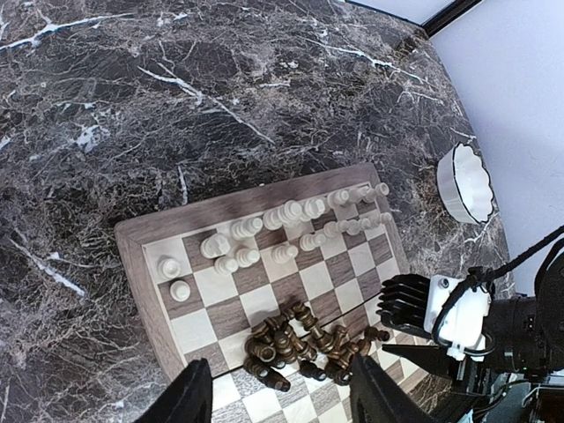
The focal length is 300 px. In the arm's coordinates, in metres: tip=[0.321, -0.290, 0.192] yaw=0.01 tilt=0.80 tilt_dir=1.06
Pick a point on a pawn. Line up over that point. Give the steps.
Pawn: at (310, 241)
Spot straight below the gripper: (194, 324)
Offset right in the image ≈ 0.100 m
Offset up in the image ≈ 0.071 m
Image right, in the arm's axes = (cos(yaw), sin(yaw)) = (cos(0.01), sin(0.01)) = (1.000, 0.010)
Image up, in the arm's axes = (-sin(yaw), cos(yaw)) = (-0.010, 1.000)
Move = offset right × image right + offset up × image up = 0.100 × (1.000, 0.010) + 0.071 × (-0.010, 1.000) = (0.099, 0.072) m
Goal = tip + move = (0.321, -0.290) + (0.099, 0.072) = (0.420, -0.218) m
Distance to move = √(0.099² + 0.072²) = 0.122 m
Already lined up (within 0.02 m)? 0.122 ≥ 0.02, so no
